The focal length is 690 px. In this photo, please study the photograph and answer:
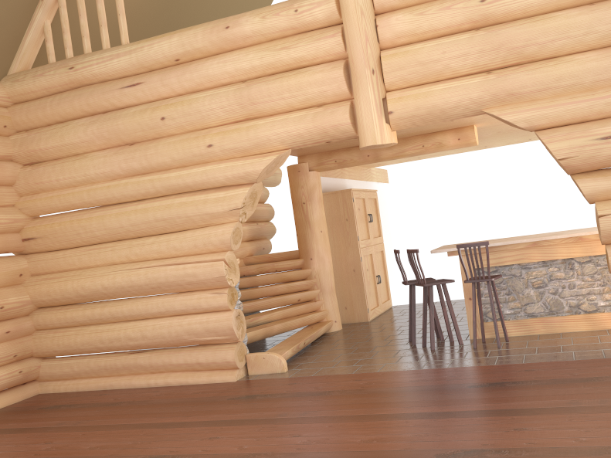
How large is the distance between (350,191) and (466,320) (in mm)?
3090

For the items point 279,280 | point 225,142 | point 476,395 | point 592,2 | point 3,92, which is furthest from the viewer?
point 279,280

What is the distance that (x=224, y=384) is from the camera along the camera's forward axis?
27.7ft

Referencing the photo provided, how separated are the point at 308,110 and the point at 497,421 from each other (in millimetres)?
4249

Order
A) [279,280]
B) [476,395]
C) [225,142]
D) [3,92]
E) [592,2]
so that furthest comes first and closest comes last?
[279,280] → [3,92] → [225,142] → [592,2] → [476,395]

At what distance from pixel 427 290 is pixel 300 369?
1978mm

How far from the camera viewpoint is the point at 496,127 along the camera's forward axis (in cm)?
1147

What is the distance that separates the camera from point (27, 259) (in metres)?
9.73

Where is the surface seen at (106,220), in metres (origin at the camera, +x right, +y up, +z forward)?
(-2.64, 0.11, 9.15)

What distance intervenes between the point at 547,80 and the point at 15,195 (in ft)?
23.3

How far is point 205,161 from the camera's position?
8.68m

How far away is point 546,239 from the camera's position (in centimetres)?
866

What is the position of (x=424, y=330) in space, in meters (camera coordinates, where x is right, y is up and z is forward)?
(1.58, -1.35, 9.08)

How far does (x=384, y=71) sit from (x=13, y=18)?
202 inches

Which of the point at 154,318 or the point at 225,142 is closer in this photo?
the point at 225,142

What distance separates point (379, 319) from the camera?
486 inches

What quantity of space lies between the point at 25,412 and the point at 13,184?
3167 millimetres

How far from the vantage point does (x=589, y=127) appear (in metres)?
7.04

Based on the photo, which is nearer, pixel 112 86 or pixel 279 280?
pixel 112 86

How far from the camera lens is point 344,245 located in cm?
1233

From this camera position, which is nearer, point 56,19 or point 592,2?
point 592,2

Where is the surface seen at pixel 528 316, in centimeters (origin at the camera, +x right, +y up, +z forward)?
(294, -115, 898)

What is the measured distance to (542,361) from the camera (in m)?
7.31
